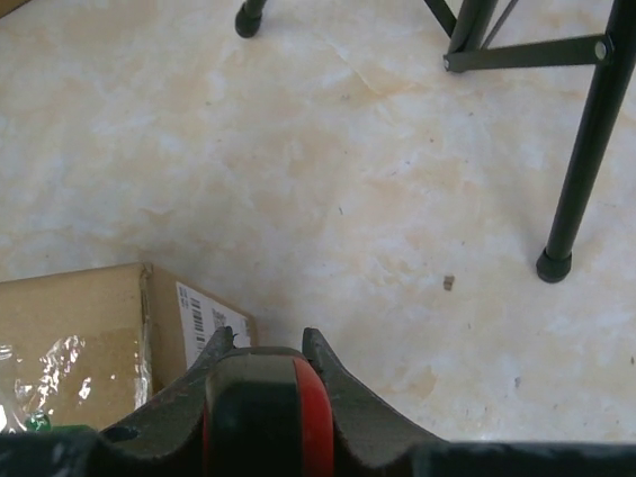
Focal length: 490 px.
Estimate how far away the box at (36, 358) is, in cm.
16.5
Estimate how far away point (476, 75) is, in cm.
33.8
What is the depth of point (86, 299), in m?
0.157
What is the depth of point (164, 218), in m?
0.351
